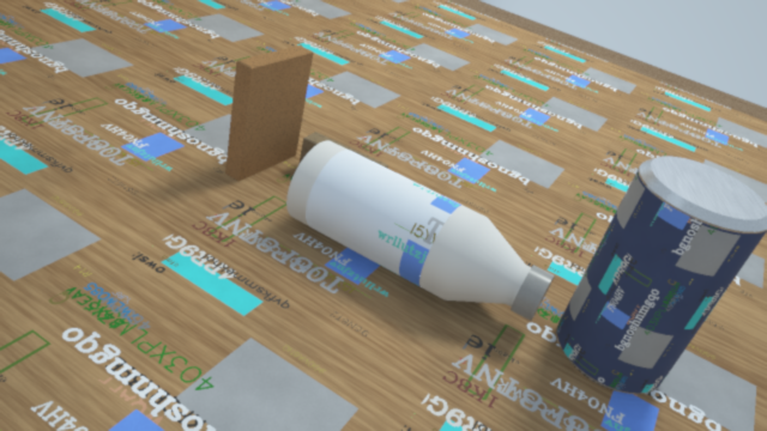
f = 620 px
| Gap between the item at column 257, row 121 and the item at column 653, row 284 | 23.3 centimeters |
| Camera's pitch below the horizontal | 33 deg |
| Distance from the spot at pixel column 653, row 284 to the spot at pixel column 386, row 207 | 15.0 centimeters |
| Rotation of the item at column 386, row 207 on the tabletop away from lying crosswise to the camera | 30 deg |
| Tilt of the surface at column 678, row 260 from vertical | 0 deg |
